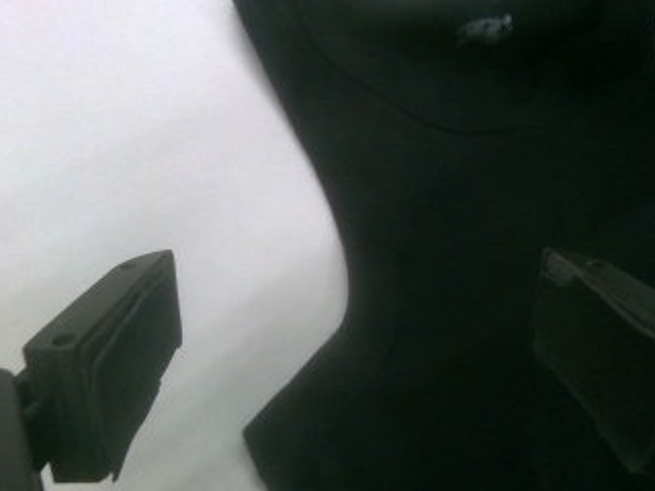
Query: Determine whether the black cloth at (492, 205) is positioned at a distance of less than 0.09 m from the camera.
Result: no
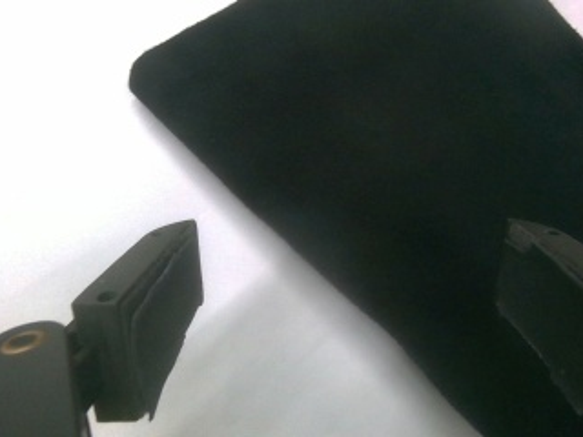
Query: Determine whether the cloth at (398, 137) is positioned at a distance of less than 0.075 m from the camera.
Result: no
